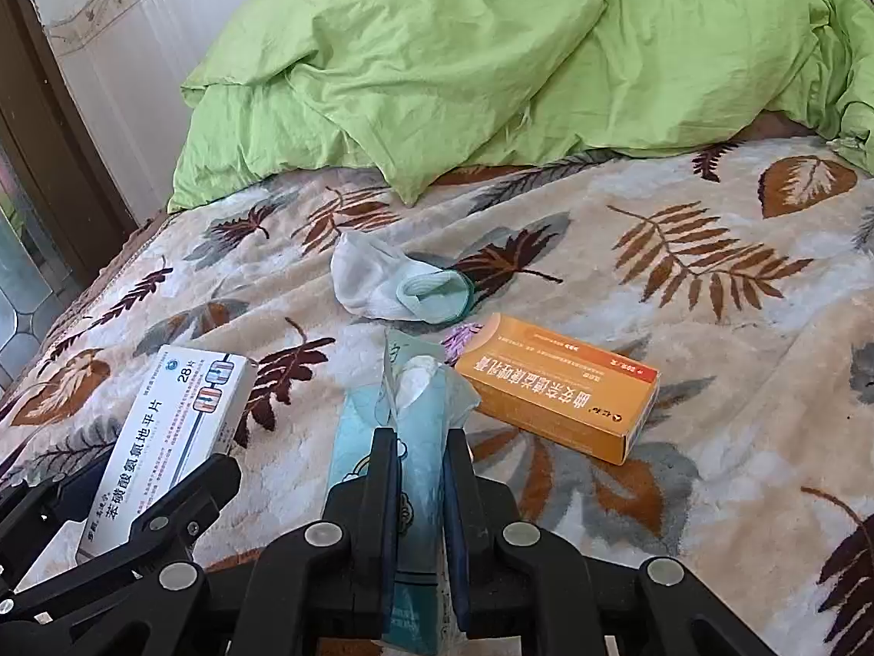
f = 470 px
The teal tissue pack, as compared with the orange box at (560, 387), is found further to the left in the image.
toward the teal tissue pack, the camera-relative depth direction for the orange box at (560, 387): closer
